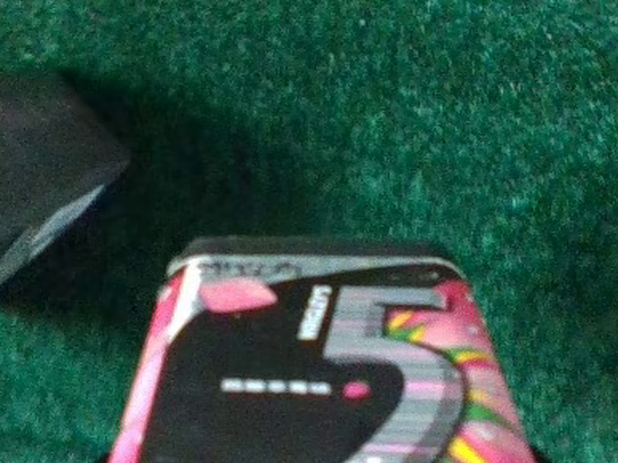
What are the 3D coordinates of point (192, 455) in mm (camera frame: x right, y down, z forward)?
(-11, 21, 89)

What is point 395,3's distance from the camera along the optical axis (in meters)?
0.232

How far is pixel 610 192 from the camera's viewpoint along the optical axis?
0.775 feet

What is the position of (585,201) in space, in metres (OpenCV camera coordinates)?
(0.067, -0.007, 0.237)

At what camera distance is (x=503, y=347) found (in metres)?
0.247

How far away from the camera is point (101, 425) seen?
264 mm

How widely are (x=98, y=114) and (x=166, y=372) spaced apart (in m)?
0.154

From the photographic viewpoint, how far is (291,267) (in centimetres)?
12.4

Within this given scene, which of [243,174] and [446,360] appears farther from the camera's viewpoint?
[243,174]

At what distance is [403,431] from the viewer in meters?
0.093

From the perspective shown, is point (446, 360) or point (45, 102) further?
point (45, 102)

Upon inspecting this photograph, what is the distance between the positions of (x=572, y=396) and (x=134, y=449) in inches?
7.09

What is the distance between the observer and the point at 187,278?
12.2cm

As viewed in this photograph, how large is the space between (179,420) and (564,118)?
6.46 inches

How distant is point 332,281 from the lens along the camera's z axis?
120 mm

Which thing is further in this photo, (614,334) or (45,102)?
(614,334)
